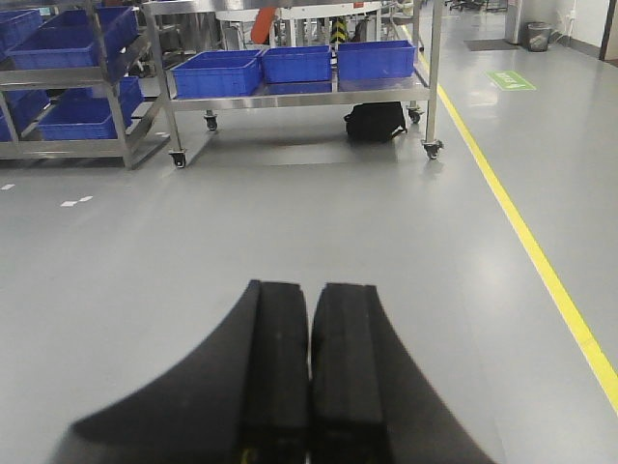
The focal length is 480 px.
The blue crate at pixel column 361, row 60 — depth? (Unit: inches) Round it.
The depth is 106 inches.
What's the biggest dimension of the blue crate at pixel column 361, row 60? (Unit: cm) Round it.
I'd say 42 centimetres.
